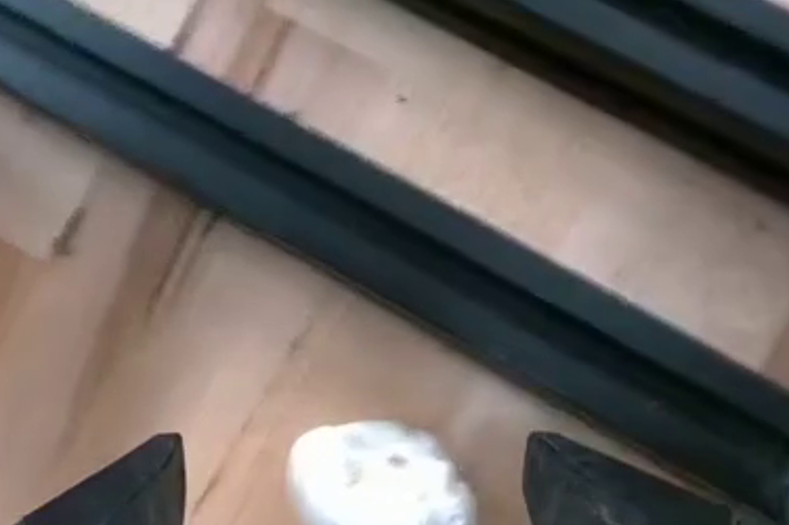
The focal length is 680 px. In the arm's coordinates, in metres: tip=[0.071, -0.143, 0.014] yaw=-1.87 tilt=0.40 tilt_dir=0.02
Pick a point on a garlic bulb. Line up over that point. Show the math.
Garlic bulb: at (380, 507)
Spot straight below the gripper: (374, 452)
Gap right in the picture ~ 0.002 m
Gap up in the picture ~ -0.009 m
Picture right, in the arm's axes = (cos(yaw), sin(yaw)) = (cos(-1.87), sin(-1.87)) = (-0.295, -0.956)
Picture up, in the arm's axes = (-sin(yaw), cos(yaw)) = (0.956, -0.295)
Move = gap right * picture right + gap up * picture up = 0.002 * (-0.295, -0.956) + (-0.009) * (0.956, -0.295) = (-0.009, 0.001) m
New position = tip + move = (0.071, -0.143) + (-0.009, 0.001) = (0.062, -0.142) m
Length of the move = sqrt((-0.009)**2 + 0.001**2) = 0.009 m
Lined up to begin with (within 0.02 m)? 0.009 < 0.02, so yes
